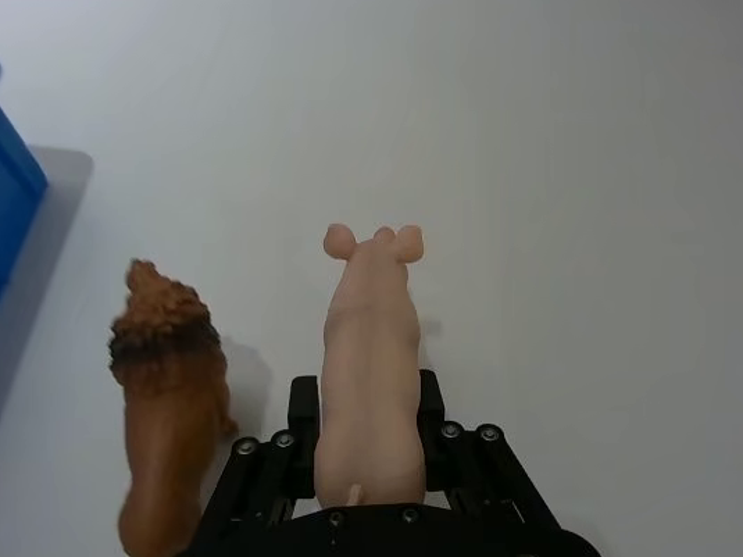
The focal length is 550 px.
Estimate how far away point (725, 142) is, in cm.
28.1
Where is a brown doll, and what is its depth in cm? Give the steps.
Pixel: (170, 364)
Edges: (125, 418), (228, 413)
Size in pixels = √((228 − 125)² + (418 − 413)²) = 103 px
Actual size ≈ 3.0 cm
Distance = focal length × actual size ÷ size in pixels = 550 × 3.0 ÷ 103 = 16.0 cm
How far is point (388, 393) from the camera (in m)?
0.146
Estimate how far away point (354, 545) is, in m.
0.102
